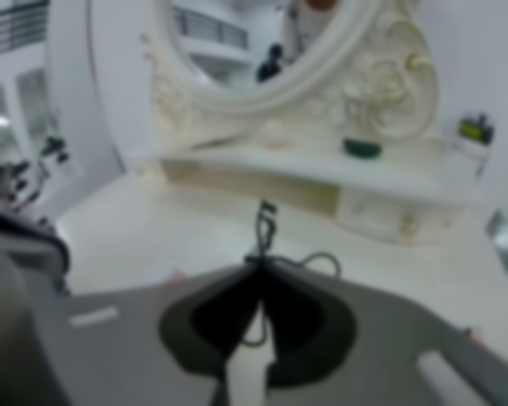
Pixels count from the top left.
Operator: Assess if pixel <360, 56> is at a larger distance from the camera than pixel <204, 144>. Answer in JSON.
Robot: {"answer": false}
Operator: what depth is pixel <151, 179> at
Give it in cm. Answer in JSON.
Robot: {"answer_cm": 39.0}
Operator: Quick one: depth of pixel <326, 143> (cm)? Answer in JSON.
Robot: {"answer_cm": 22.7}
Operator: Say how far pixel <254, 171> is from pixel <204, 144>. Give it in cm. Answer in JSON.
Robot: {"answer_cm": 12.6}
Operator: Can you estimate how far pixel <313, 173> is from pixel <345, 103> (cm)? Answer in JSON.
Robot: {"answer_cm": 14.2}
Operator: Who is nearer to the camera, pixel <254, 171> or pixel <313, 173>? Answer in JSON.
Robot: {"answer": "pixel <313, 173>"}
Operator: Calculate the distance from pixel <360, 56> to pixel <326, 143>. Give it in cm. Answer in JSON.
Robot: {"answer_cm": 14.4}
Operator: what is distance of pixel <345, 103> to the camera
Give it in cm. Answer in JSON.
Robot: {"answer_cm": 19.4}
